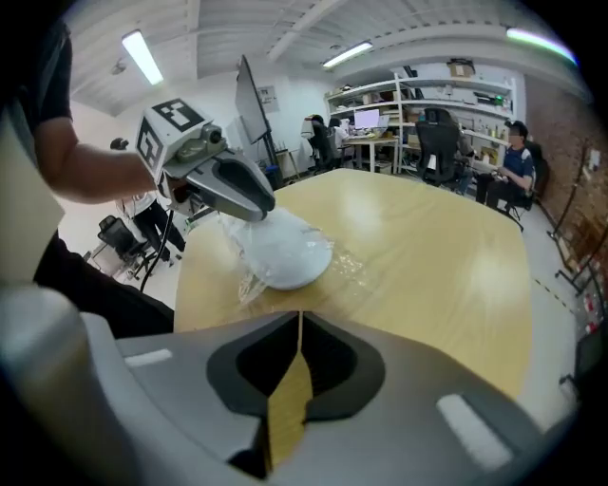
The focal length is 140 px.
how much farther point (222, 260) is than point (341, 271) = 2.2 in
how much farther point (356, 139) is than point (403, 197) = 71.5 in
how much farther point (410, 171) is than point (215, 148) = 88.7 in
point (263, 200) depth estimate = 7.3 in
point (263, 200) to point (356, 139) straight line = 107.8 in
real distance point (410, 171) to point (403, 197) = 127.3 in
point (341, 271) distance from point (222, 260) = 7.5 in
